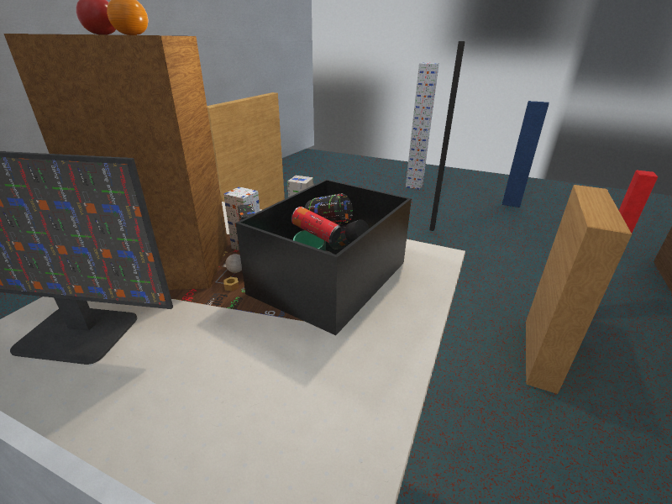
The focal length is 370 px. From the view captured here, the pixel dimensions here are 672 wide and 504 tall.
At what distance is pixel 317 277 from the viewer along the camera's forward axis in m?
0.838

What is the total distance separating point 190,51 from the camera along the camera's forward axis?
36.27 inches

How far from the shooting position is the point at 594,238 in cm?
148.3

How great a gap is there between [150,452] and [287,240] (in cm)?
47.3

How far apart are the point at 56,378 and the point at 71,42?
0.685 metres

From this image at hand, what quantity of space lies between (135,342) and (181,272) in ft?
0.728

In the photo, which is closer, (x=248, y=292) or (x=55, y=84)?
(x=55, y=84)

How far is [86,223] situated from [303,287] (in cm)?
46.1

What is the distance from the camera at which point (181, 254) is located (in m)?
0.991

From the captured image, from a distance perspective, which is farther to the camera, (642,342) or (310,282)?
(642,342)

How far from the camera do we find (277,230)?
105.7cm

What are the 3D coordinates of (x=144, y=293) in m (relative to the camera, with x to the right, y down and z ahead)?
(-0.406, 0.088, 0.784)

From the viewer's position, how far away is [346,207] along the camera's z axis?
1.033m

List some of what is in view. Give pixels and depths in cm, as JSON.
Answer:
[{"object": "jar", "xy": [333, 208], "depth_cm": 99.8}, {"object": "ball", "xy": [233, 263], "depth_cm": 108.6}, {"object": "monitor", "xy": [77, 249], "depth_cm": 74.9}, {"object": "can", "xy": [316, 224], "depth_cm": 96.5}]

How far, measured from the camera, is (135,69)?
2.513 feet

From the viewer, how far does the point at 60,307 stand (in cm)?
85.5

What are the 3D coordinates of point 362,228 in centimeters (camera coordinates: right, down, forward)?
(7.3, -6.4, 101.6)
